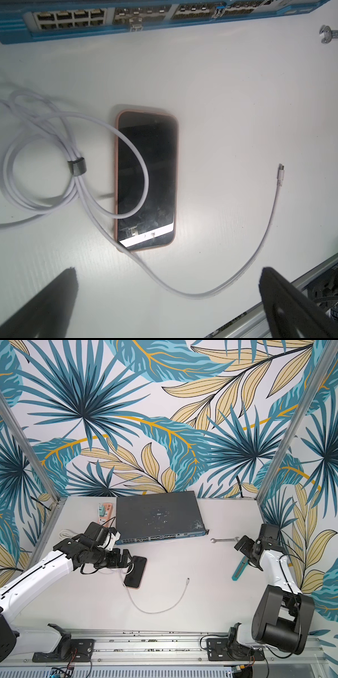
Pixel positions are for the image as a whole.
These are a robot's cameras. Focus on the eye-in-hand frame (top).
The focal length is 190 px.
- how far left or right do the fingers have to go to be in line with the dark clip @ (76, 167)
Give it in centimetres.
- Estimate: 8.8 centimetres left.
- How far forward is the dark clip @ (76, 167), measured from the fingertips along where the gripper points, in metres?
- 0.100 metres from the fingertips.
